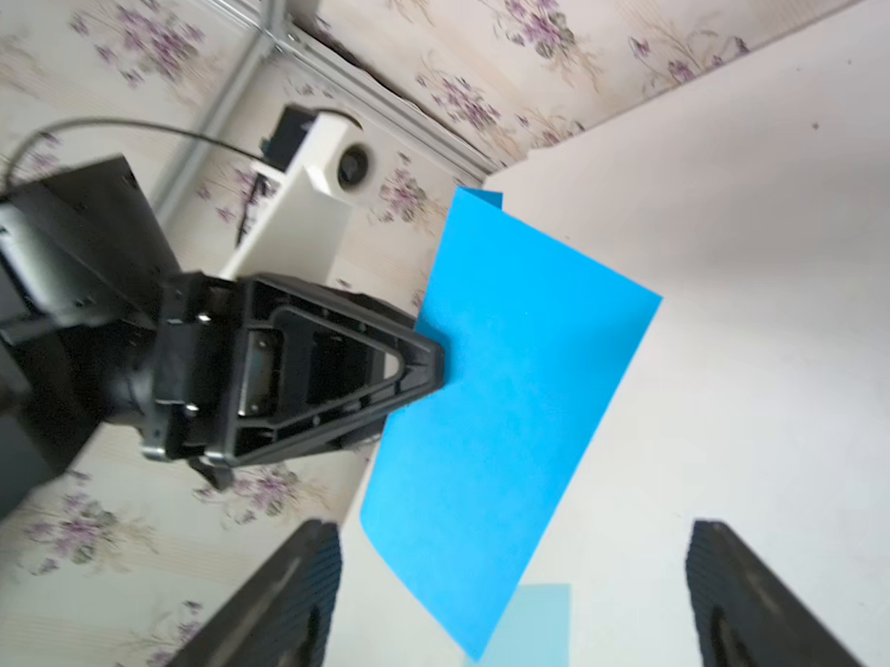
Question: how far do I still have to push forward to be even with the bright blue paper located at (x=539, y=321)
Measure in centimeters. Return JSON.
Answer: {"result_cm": 6.5}

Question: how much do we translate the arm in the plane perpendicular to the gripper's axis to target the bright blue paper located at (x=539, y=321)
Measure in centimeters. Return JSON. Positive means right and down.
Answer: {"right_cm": 1.0, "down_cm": -0.7}

